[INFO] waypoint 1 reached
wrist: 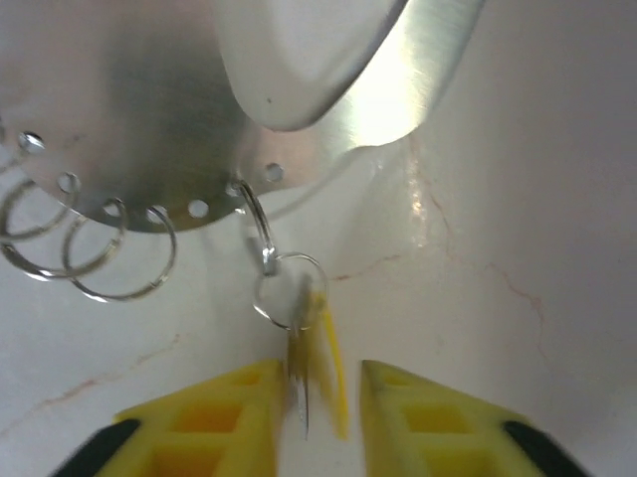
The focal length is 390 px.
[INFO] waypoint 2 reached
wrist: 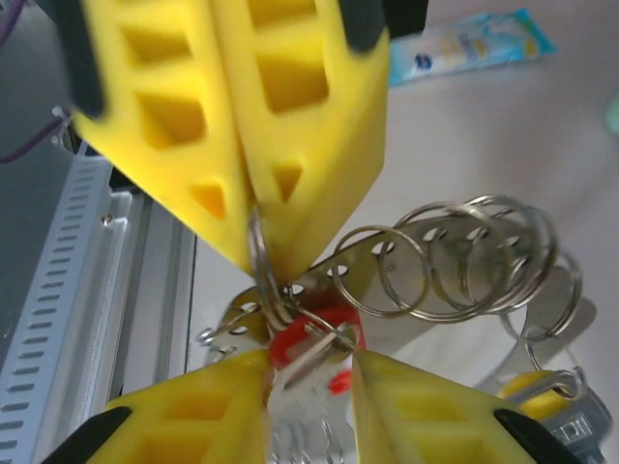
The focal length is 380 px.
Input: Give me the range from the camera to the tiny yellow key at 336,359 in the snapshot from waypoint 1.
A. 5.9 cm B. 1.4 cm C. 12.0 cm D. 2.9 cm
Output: C. 12.0 cm
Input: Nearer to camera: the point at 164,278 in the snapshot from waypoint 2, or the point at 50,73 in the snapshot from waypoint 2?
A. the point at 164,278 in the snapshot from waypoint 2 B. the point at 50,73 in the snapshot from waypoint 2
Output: A. the point at 164,278 in the snapshot from waypoint 2
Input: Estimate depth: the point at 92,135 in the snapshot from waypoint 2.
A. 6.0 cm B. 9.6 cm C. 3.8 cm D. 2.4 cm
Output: A. 6.0 cm
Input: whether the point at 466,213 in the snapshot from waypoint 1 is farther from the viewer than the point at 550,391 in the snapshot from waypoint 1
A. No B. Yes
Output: A. No
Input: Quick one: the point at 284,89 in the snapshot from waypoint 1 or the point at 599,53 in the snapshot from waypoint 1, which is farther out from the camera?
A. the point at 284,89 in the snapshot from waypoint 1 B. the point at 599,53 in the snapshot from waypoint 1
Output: B. the point at 599,53 in the snapshot from waypoint 1
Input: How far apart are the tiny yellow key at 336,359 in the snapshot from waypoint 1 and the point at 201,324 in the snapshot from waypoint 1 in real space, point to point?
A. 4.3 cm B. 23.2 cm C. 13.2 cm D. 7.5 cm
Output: A. 4.3 cm
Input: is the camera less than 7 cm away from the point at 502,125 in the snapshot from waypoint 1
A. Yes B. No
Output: B. No
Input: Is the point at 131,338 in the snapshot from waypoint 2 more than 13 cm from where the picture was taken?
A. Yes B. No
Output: A. Yes
